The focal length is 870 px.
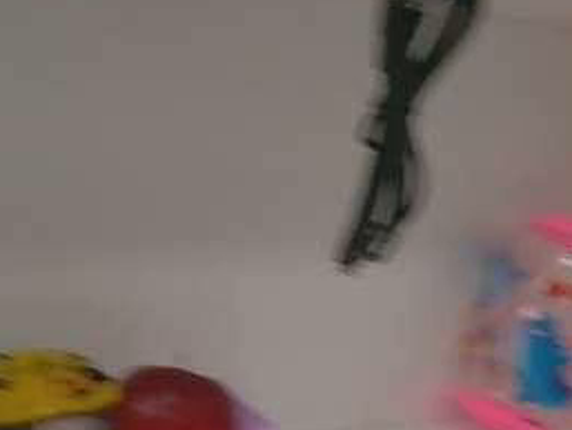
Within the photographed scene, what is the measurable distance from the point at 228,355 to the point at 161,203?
0.120m

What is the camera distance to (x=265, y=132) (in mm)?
627

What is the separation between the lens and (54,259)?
56.2 centimetres

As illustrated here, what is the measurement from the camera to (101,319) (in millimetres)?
578

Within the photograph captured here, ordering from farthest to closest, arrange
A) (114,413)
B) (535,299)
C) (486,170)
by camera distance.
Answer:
(486,170), (535,299), (114,413)

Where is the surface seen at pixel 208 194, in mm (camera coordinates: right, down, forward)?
(-54, -12, 609)

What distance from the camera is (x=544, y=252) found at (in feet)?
2.312

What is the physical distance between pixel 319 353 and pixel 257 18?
0.245 meters

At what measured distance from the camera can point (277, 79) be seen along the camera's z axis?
62.9cm

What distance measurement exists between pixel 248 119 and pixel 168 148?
63 mm

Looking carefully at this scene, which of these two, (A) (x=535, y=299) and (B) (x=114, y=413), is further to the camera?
(A) (x=535, y=299)

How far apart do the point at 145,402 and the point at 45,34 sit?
241mm

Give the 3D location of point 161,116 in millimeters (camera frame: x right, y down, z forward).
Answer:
(-83, -63, 591)

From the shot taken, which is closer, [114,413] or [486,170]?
[114,413]

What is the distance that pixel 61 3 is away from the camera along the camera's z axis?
1.824 feet

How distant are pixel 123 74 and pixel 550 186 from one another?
0.381m

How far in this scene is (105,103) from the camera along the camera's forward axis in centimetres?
57.3

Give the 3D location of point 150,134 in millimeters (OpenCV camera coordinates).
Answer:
(-90, -52, 588)

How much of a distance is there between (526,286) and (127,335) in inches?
12.35

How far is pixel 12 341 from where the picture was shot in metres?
0.552

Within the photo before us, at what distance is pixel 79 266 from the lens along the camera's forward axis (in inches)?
22.43

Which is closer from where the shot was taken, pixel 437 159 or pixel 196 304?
pixel 196 304

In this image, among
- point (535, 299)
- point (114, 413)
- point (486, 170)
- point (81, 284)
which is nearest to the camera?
point (114, 413)
